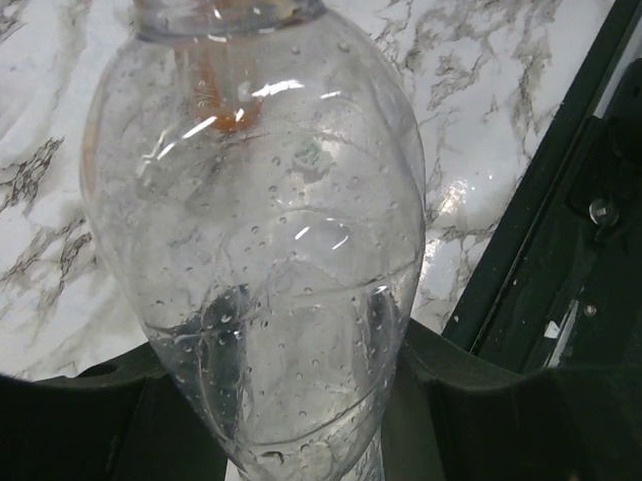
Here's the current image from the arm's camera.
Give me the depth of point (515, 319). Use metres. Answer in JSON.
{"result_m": 0.364}

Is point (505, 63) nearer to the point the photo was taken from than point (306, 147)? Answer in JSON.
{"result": false}

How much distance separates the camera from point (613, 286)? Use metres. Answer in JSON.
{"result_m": 0.376}

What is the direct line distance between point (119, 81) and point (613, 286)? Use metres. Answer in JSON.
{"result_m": 0.500}

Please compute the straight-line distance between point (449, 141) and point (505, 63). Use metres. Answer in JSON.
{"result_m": 0.115}

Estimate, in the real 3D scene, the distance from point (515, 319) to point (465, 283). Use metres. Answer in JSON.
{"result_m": 0.058}

